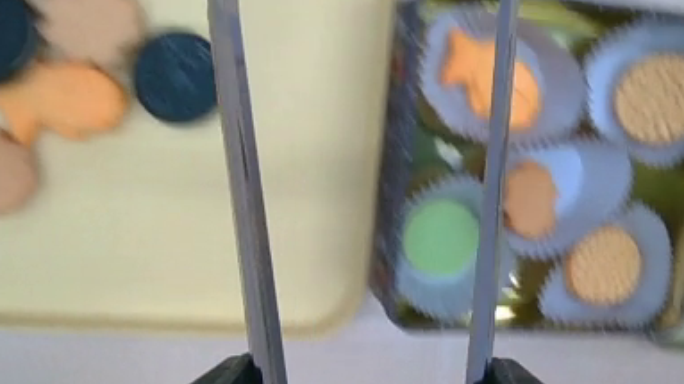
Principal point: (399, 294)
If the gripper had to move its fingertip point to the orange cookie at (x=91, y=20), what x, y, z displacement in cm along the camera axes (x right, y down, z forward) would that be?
(-13.8, -14.4, 17.4)
